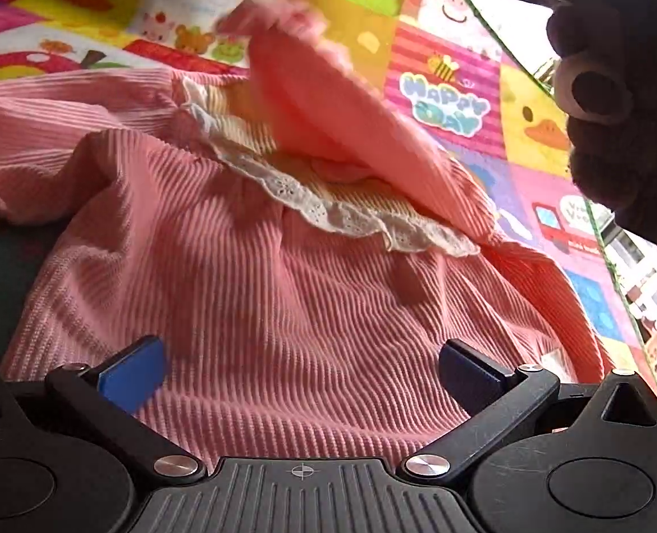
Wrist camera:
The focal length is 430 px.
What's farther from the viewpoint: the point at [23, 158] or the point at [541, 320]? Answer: The point at [541, 320] is more distant.
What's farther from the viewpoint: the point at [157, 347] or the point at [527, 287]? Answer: The point at [527, 287] is more distant.
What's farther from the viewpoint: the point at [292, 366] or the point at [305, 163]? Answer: The point at [305, 163] is more distant.
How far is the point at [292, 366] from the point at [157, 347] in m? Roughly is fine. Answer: About 0.06 m, straight-line.
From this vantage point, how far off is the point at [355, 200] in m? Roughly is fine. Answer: Its depth is about 0.24 m.
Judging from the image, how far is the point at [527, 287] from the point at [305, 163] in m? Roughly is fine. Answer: Looks like 0.18 m.
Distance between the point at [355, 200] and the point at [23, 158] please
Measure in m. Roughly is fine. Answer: About 0.18 m, straight-line.
